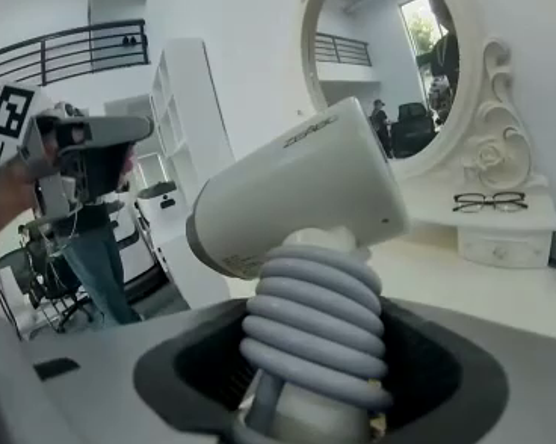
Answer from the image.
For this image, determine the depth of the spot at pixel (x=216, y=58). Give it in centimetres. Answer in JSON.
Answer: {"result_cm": 108.6}
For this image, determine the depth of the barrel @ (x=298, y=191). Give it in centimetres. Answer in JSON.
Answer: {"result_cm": 9.8}
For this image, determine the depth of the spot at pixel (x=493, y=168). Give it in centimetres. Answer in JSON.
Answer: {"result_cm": 32.3}
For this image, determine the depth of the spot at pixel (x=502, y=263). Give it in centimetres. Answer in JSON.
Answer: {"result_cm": 28.9}
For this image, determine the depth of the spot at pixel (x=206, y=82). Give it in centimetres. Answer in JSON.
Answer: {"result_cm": 123.8}
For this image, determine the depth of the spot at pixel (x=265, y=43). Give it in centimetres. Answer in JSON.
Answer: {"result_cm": 71.6}
